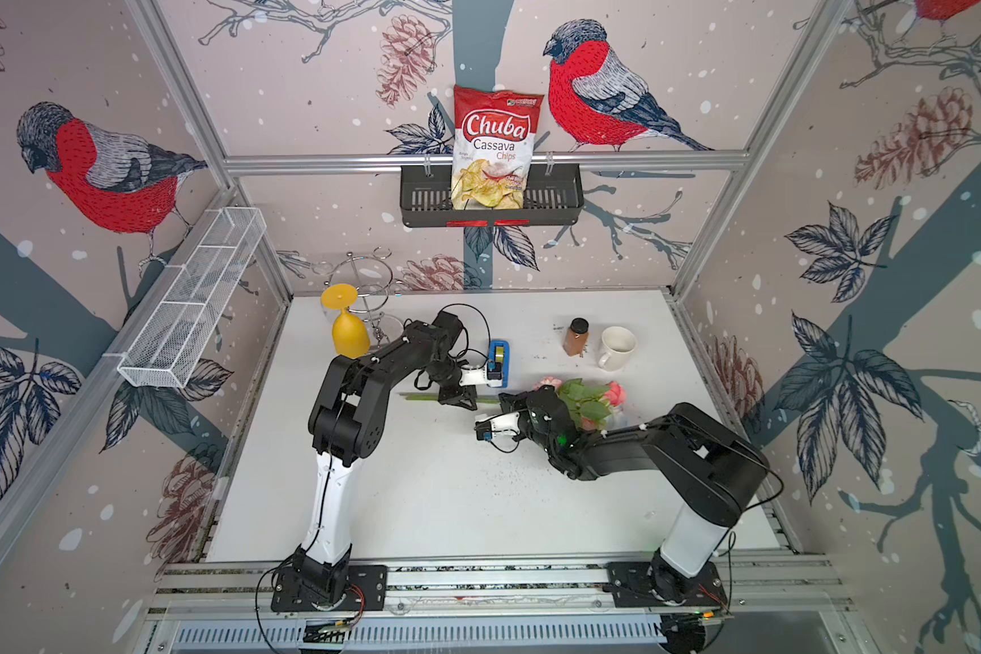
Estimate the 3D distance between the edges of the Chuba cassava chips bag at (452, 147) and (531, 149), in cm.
16.8
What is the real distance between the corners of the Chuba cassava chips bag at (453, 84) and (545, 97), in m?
0.191
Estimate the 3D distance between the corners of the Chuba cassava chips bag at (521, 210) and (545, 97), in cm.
22.8
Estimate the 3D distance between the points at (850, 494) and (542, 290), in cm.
80.8
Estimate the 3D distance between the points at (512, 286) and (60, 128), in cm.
100.7
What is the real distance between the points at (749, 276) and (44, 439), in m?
1.331
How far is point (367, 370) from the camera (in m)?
0.604
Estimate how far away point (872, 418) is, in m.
0.675
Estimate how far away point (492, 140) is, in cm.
84.7
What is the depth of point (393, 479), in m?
0.876
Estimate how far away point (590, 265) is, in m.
1.222
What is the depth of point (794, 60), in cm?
79.6
